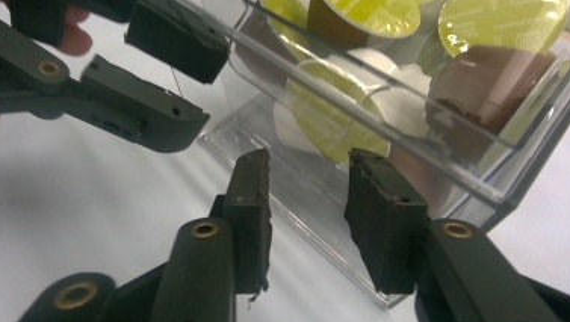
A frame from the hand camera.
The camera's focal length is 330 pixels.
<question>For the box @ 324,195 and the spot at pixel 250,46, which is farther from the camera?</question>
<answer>box @ 324,195</answer>
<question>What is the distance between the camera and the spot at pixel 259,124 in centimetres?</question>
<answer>21.0</answer>
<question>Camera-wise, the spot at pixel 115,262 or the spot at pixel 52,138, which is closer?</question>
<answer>spot at pixel 115,262</answer>
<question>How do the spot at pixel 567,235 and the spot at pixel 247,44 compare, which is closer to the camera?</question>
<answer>spot at pixel 247,44</answer>
